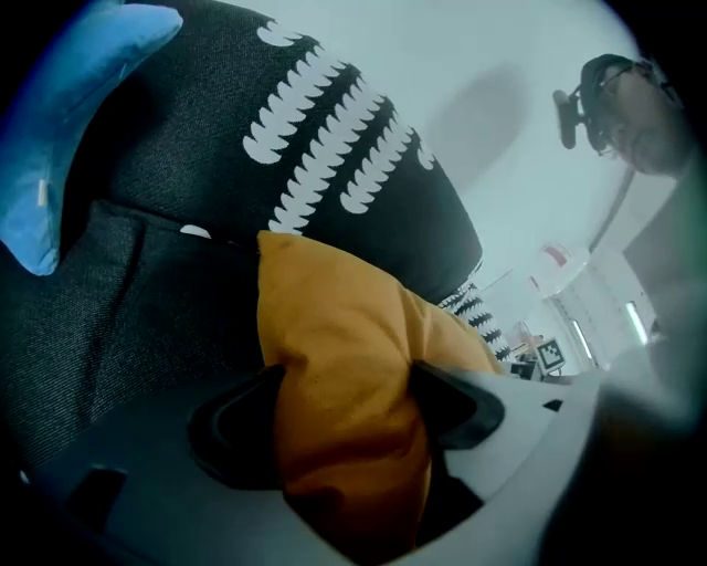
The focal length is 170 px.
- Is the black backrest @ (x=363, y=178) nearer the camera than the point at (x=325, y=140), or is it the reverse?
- the point at (x=325, y=140)
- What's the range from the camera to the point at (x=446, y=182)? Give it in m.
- about 0.265 m
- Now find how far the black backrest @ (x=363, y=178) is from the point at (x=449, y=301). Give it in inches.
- about 18.6 in
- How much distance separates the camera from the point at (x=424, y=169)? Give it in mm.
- about 226 mm
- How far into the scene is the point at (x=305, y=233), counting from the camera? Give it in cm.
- about 22.3 cm
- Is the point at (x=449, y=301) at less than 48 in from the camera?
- yep
